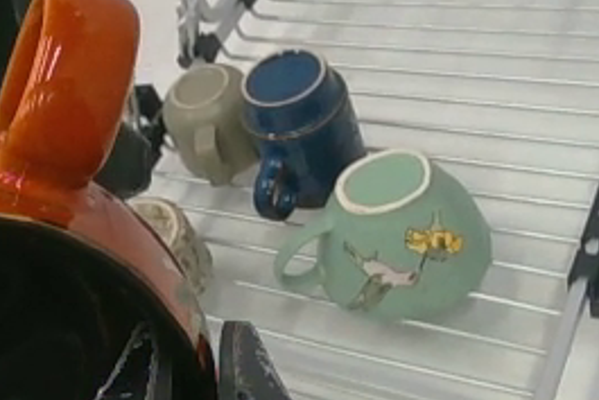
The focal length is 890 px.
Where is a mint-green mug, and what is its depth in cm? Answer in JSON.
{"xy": [401, 233], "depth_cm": 44.0}
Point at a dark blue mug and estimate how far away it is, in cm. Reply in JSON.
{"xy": [301, 120], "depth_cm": 49.4}
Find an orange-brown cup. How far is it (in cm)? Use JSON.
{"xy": [21, 195], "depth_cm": 11.9}
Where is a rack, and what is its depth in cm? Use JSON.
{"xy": [502, 55], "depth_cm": 63.4}
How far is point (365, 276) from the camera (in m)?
0.454
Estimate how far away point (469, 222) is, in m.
0.456
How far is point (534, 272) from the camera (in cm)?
50.8
